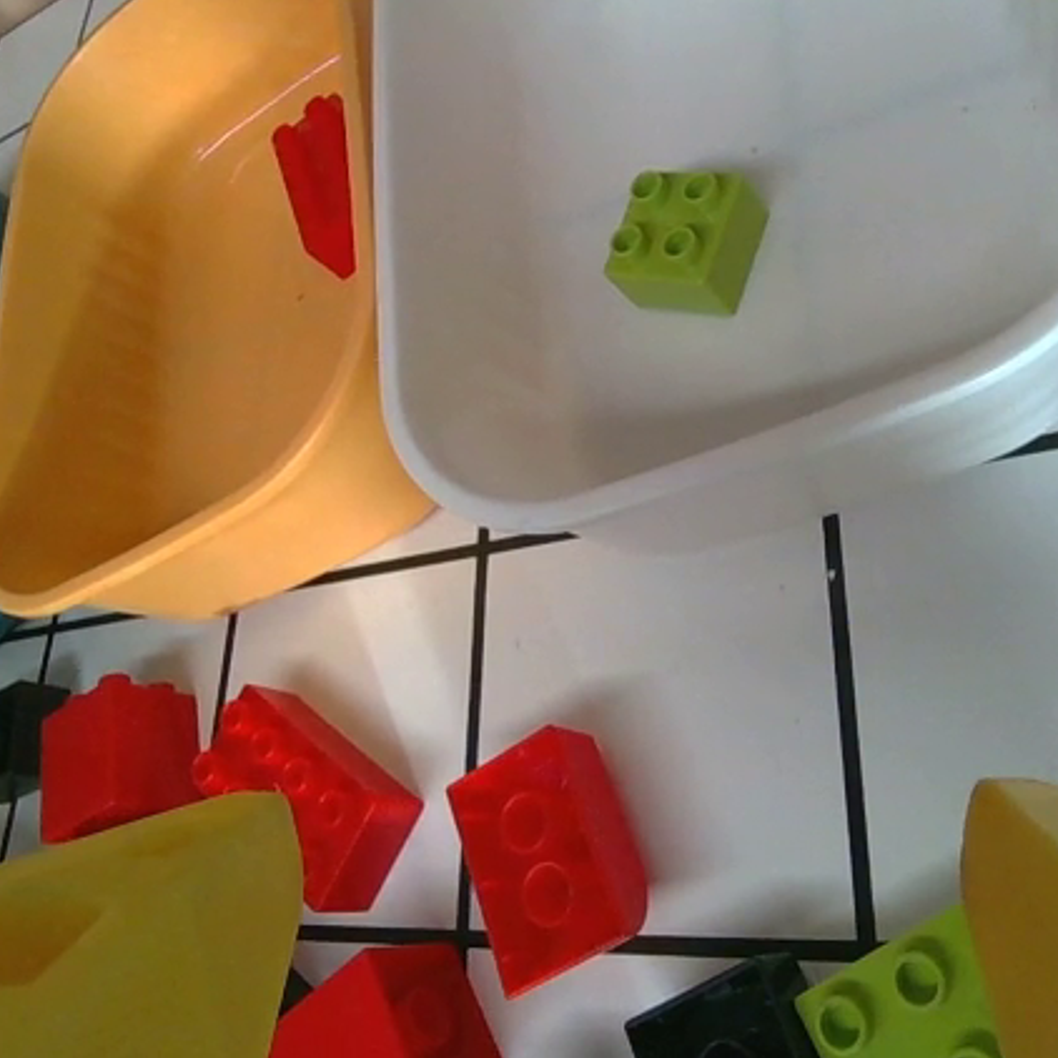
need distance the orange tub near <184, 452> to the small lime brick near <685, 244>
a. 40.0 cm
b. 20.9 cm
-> b. 20.9 cm
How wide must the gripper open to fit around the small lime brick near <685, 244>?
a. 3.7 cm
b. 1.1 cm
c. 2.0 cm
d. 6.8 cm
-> a. 3.7 cm
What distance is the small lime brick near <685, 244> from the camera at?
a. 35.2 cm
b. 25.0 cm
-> b. 25.0 cm
